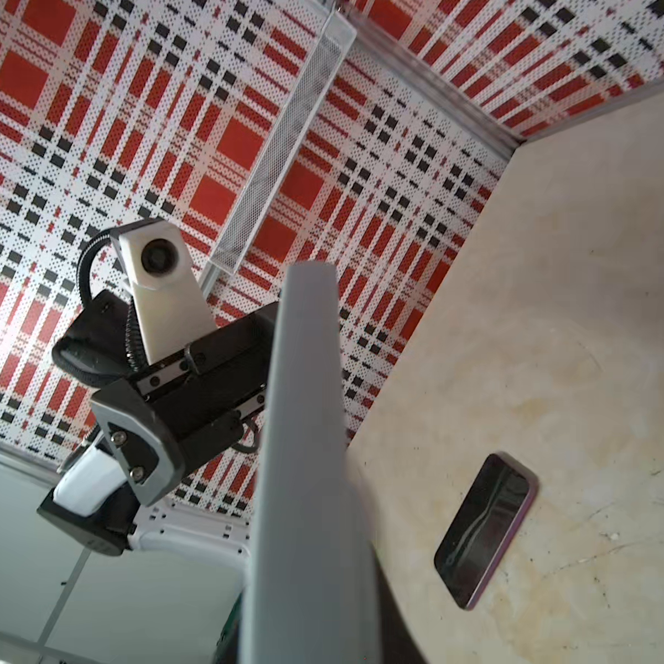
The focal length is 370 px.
The physical length of the phone comes to roughly 15.2 cm.
The breadth of the phone is about 6.7 cm.
Along the camera's viewing axis, the phone is 40.3 cm out.
